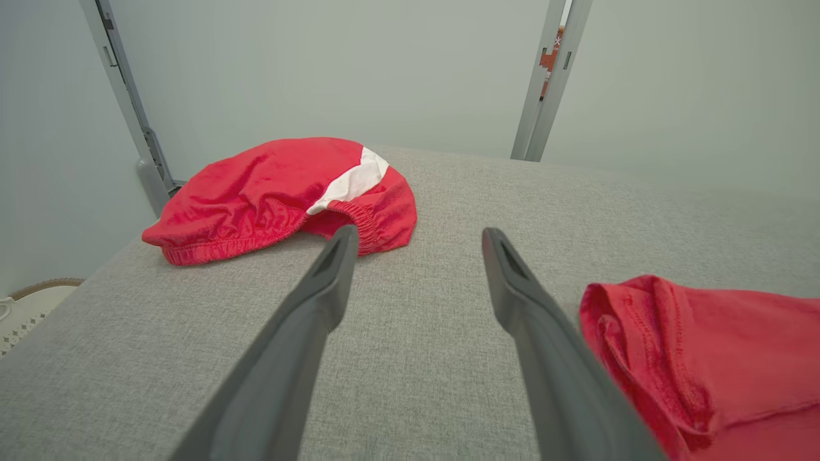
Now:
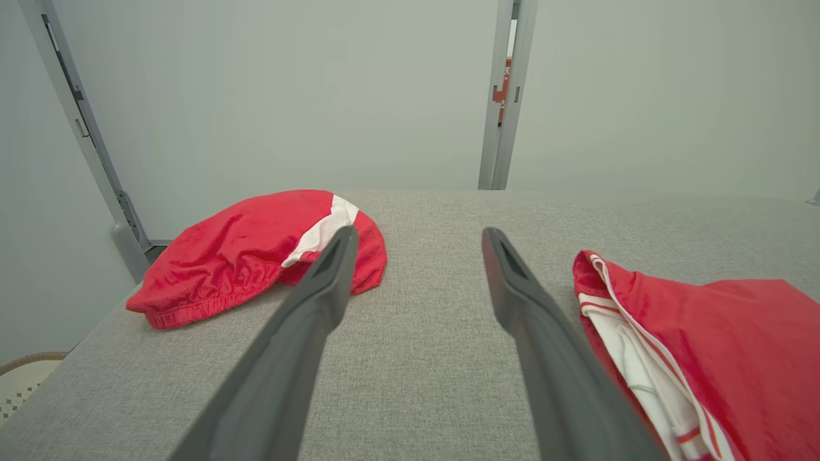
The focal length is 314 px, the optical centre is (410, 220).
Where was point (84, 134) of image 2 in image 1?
[113, 64]
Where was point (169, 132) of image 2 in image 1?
[197, 70]
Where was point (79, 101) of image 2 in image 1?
[109, 30]
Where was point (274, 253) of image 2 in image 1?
[299, 199]
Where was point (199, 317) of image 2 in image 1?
[217, 257]
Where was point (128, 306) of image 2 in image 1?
[144, 238]
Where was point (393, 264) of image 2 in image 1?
[423, 225]
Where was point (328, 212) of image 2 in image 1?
[358, 163]
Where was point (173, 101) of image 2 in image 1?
[203, 37]
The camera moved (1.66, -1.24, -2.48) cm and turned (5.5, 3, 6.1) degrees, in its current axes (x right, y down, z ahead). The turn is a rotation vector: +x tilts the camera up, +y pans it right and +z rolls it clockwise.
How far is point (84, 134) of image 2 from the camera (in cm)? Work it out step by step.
Match in image 1: (113, 64)
Lens distortion: too large to triangulate
Depth ≈ 57.5 cm
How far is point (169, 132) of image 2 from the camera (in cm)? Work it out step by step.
Match in image 1: (197, 70)
Lens distortion: small
Corrected for the turn = (197, 70) rotated by (-5.5, -3, -6.1) degrees = (167, 124)
Shift in y = 124 - 132 = -8 px, too small to triangulate
Depth ≈ 75.9 cm
